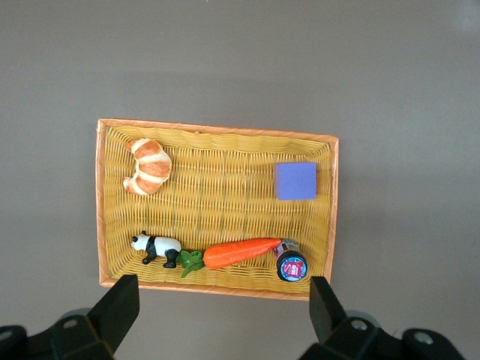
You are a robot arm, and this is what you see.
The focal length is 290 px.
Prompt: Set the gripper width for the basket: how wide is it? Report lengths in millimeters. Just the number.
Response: 278

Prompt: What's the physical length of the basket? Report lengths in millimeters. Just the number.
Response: 397

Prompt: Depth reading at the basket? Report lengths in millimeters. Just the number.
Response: 540

